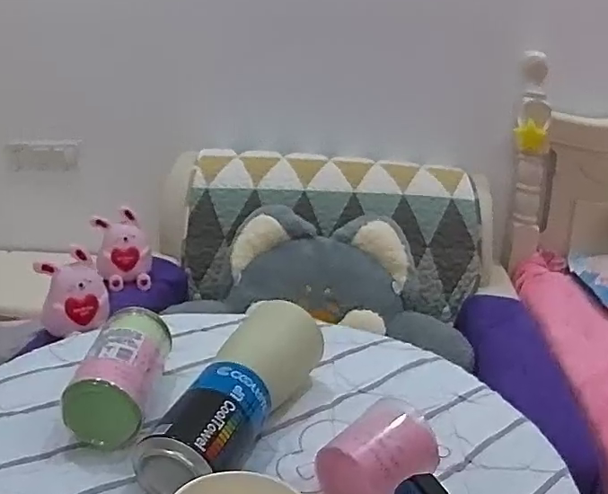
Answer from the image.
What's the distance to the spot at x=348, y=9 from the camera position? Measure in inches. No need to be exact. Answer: Estimated at 48in.
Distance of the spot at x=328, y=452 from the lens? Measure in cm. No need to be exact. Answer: About 35cm.
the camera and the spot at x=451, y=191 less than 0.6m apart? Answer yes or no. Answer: no
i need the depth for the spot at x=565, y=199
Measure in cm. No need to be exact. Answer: Depth: 128cm.
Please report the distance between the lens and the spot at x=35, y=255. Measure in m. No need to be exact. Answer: About 1.50m.
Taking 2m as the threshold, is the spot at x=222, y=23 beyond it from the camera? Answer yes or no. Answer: no
